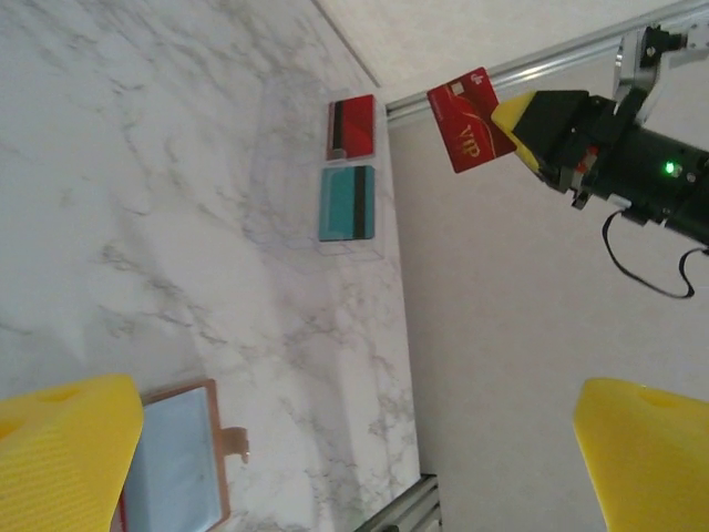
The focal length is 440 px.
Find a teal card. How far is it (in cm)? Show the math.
Location: (347, 203)
Endpoints: (319, 203), (373, 204)
Size in the image = √((373 - 319)² + (204 - 203)²) = 54 px
Physical size ≈ 5.7 cm
Distance = focal length · physical size / size in the image = 440 · 5.7 / 54 = 46.4 cm
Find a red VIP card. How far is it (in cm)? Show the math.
Location: (471, 120)
Endpoints: (439, 131), (491, 112)
Size in the image = √((491 - 439)² + (131 - 112)²) = 55 px
Physical size ≈ 4.5 cm
Distance = focal length · physical size / size in the image = 440 · 4.5 / 55 = 36.0 cm
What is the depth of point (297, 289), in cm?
46.8
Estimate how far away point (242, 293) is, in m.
0.39
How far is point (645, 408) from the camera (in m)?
0.07
